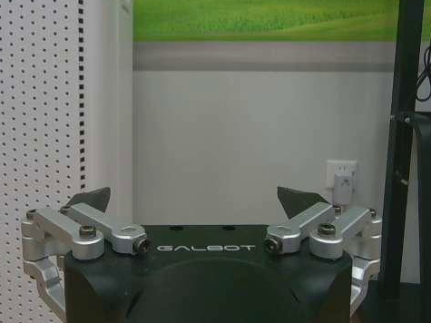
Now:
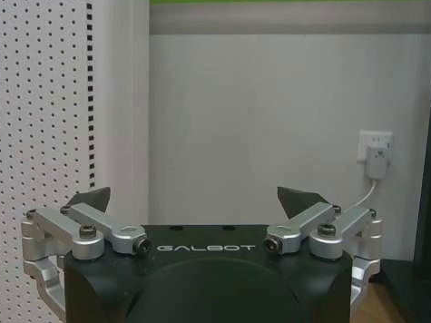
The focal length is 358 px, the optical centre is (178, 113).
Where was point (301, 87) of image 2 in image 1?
[273, 120]
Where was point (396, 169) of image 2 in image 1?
[361, 194]
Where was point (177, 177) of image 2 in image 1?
[158, 205]
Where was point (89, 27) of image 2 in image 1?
[80, 85]
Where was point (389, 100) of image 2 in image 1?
[353, 131]
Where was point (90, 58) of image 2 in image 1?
[81, 113]
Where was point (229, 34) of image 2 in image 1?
[206, 71]
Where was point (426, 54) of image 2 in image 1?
[384, 91]
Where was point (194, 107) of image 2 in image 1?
[174, 139]
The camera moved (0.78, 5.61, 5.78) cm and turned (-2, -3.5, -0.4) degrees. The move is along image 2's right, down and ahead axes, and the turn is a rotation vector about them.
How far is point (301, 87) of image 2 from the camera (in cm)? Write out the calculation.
Same point in image 1: (273, 120)
Lens distortion: small
With the camera's turn undone = (273, 120) rotated by (2, 3.5, 0.4) degrees = (297, 108)
Disparity in y = 108 - 87 = 21 px
Pixels from centre = 108 - 113 = -5 px
Depth = (focal length · move down - pixels from centre · move ahead) / disparity = (358 · 5.61 - (-5) · 5.78) / 21 = (2008.38 - (-28.9)) / 21 = 2037.28 / 21 = 97.0 cm
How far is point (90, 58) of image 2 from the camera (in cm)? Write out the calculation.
Same point in image 1: (81, 113)
Lens distortion: small
With the camera's turn undone = (81, 113) rotated by (2, 3.5, 0.4) degrees = (104, 100)
Disparity in y = 100 - 58 = 42 px
Pixels from centre = 100 - 113 = -13 px
Depth = (focal length · move down - pixels from centre · move ahead) / disparity = (358 · 5.61 - (-13) · 5.78) / 42 = (2008.38 - (-75.14)) / 42 = 2083.52 / 42 = 49.6 cm
